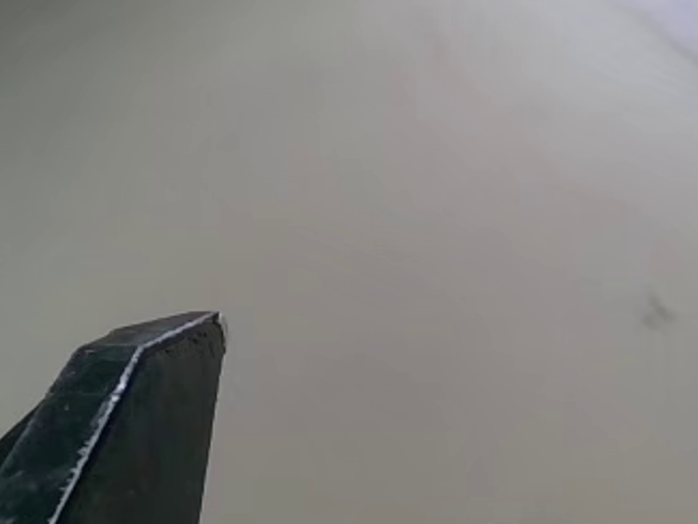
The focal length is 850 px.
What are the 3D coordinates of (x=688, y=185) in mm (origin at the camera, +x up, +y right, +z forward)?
(25, 111, 271)

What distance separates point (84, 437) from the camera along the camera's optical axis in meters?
0.066

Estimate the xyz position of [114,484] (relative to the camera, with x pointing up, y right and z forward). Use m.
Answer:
(-0.017, -0.018, 0.066)

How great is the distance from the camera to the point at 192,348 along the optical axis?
0.091 metres

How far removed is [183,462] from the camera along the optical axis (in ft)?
0.280

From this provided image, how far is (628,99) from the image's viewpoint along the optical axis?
299mm

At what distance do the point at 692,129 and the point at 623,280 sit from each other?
83 millimetres

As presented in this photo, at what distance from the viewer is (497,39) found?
1.040 feet

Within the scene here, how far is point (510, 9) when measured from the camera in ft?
1.085

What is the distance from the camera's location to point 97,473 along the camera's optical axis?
0.064m

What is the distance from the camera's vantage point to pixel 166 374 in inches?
3.20

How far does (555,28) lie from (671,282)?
5.01 inches

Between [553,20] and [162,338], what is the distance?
28.2 cm

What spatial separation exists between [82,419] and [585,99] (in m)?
0.262

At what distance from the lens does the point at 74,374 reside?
2.90 inches

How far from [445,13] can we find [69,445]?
287 mm

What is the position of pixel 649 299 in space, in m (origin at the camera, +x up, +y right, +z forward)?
(-0.011, 0.086, 0.235)
